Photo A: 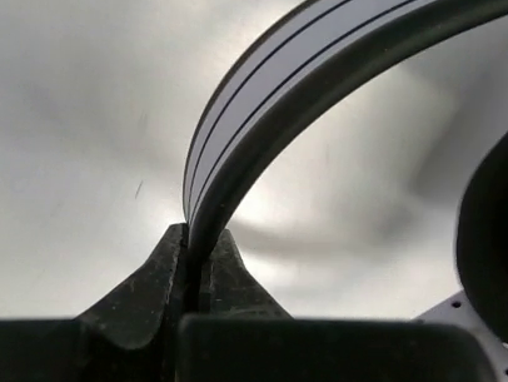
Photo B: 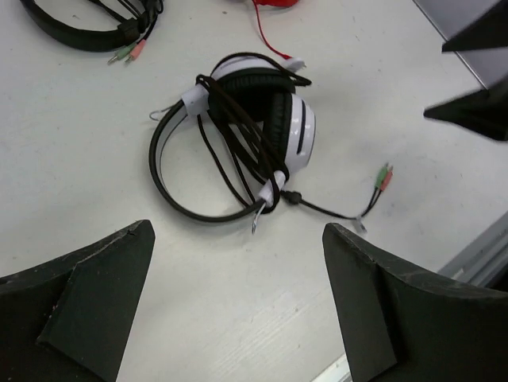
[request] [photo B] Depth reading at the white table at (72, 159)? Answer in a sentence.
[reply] From the look of it, the white table at (72, 159) is 13.5 inches from the camera.
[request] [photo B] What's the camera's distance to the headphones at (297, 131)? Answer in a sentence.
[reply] The distance from the camera to the headphones at (297, 131) is 12.6 inches.
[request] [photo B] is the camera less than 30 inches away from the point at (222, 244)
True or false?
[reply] True
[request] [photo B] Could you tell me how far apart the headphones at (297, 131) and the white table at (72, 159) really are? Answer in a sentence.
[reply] Measured point to point, the headphones at (297, 131) and the white table at (72, 159) are 9.8 inches apart.
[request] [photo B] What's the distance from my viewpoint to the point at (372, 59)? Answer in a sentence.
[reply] From where the picture was taken, the point at (372, 59) is about 20.4 inches away.
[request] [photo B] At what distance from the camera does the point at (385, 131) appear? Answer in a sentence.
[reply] The distance from the camera to the point at (385, 131) comes out to 18.7 inches.
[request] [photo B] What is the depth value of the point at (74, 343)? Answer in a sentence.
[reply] The distance between the lens and the point at (74, 343) is 3.3 inches.
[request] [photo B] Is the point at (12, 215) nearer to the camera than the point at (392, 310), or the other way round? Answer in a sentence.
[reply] For the point at (392, 310) versus the point at (12, 215), closer to the camera is the point at (392, 310).
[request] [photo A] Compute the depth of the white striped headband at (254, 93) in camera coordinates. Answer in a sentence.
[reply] Measured from the camera, the white striped headband at (254, 93) is 4.4 inches away.
